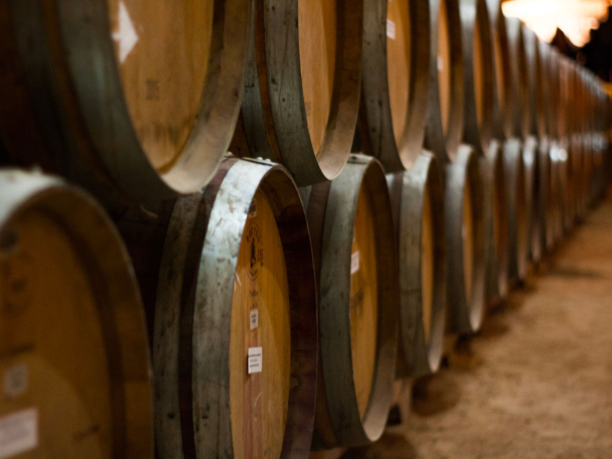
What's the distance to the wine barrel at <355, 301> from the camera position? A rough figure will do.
The camera is 7 feet from the wine barrel at <355, 301>.
